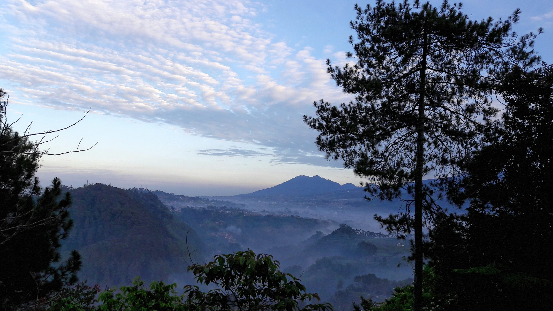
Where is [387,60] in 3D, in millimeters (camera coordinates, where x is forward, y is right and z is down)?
(7684, 2977, -2555)

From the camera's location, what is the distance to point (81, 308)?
5359 mm

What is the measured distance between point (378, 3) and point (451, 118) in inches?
137

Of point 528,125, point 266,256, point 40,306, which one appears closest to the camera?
point 266,256

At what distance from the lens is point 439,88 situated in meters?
7.40

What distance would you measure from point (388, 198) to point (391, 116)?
2.18 metres

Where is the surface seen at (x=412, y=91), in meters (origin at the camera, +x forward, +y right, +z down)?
(7.38, 3.51, -1.65)

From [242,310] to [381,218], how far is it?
5.30 meters

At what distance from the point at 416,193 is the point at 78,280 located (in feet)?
30.7

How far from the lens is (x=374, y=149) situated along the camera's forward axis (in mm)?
7414

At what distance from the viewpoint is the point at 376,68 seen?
303 inches

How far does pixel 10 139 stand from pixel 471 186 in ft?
29.8

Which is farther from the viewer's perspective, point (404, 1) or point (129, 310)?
point (404, 1)

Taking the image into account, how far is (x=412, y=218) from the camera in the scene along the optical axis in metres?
7.17

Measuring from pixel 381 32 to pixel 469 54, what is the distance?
7.25 ft

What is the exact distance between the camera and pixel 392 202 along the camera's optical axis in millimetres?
6895

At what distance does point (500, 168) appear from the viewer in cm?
473

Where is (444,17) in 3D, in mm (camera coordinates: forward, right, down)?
(6859, 4022, -3304)

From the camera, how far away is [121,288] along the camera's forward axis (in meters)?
3.43

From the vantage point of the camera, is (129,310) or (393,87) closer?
(129,310)

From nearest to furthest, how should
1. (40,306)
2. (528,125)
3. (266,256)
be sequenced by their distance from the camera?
(266,256)
(528,125)
(40,306)

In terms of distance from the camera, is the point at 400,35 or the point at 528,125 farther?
the point at 400,35

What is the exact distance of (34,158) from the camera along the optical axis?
594cm
